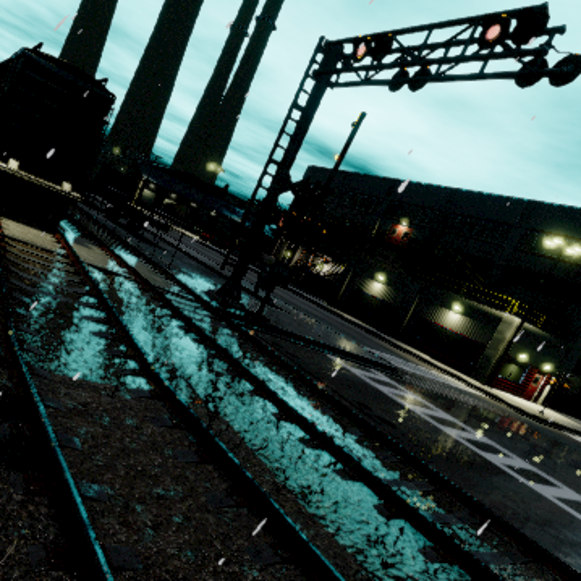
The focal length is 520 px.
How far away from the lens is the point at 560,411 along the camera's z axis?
4450 centimetres

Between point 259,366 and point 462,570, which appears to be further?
point 259,366

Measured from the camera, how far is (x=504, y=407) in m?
30.3

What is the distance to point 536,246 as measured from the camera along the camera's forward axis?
45.9m

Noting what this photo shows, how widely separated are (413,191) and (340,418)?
164ft

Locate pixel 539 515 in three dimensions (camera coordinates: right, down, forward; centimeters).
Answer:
(490, 454, 1081)

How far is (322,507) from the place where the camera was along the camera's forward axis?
6.12 m

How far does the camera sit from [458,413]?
19.8 m

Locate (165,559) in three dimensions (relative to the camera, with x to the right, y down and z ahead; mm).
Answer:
(-961, 2073, 3742)

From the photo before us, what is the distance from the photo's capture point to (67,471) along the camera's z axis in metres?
3.82

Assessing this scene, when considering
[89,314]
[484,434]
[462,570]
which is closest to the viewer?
[462,570]

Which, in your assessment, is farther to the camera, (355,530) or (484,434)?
(484,434)

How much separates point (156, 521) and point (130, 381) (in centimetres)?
330

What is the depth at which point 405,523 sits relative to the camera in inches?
261

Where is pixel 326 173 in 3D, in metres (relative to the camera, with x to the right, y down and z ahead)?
(4.10, -14.70, 69.31)

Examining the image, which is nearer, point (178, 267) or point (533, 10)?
point (533, 10)

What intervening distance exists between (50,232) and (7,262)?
632 centimetres

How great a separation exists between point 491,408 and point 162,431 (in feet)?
77.6

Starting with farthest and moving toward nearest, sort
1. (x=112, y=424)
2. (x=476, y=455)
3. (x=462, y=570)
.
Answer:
(x=476, y=455) → (x=462, y=570) → (x=112, y=424)

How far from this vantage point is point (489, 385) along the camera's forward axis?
36.7m

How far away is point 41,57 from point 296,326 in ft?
43.1

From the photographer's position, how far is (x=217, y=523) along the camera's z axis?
459cm

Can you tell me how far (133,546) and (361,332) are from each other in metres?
34.7
